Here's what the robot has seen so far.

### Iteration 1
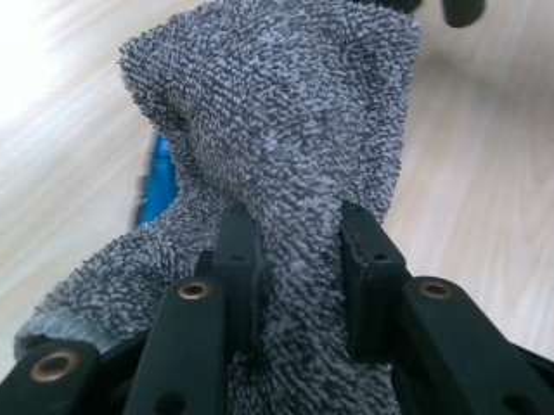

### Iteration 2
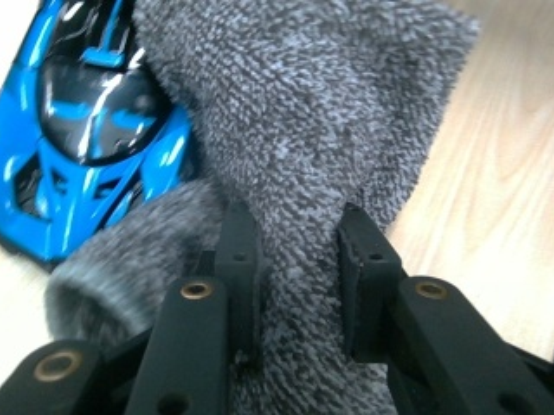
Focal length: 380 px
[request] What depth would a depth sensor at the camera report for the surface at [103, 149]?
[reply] 0.115 m.
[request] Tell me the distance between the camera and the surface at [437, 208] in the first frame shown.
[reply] 0.204 m.
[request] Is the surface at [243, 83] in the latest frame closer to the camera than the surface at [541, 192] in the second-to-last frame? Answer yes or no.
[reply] Yes.
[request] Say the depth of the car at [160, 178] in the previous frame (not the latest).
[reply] 0.150 m.
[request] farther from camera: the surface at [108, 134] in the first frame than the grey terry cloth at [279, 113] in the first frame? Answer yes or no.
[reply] Yes.
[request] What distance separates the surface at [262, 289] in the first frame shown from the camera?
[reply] 0.082 m.
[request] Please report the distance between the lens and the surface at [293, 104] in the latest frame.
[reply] 0.091 m.
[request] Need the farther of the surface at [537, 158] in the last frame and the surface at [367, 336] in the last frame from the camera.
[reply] The surface at [537, 158] in the last frame.
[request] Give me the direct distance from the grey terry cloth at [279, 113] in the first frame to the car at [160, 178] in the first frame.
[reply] 0.079 m.
